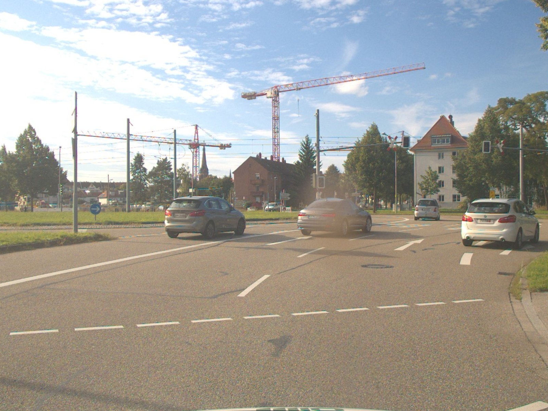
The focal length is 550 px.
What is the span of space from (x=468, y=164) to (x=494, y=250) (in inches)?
1971

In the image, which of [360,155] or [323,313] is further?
[360,155]

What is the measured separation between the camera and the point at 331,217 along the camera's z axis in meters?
21.5

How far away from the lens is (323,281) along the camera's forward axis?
10523mm

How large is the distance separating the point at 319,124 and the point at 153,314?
41.3 m

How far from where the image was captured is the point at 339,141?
155 ft

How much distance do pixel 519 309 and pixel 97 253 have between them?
35.7 feet

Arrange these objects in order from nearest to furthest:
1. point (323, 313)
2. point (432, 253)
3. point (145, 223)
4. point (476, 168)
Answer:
point (323, 313) → point (432, 253) → point (145, 223) → point (476, 168)

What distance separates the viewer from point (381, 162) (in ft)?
249

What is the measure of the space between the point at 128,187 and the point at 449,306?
4650 centimetres

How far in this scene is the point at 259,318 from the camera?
720 centimetres

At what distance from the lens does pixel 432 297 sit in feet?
29.4

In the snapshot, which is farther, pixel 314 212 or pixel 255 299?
pixel 314 212

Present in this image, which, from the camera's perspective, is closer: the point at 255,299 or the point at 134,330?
the point at 134,330

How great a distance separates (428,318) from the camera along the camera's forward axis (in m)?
7.34

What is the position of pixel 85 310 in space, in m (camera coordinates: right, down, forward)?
(-2.59, 1.36, 7.56)

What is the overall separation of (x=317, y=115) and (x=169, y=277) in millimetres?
38142

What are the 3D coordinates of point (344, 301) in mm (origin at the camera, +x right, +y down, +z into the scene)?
(1072, 1399, 8469)

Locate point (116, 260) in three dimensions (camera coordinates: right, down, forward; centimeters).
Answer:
(-387, 129, 1355)

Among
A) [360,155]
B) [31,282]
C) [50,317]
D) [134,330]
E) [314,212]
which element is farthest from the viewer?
[360,155]

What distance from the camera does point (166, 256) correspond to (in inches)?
582

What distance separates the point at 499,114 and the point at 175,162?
38995 millimetres

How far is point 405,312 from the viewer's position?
7.72 m
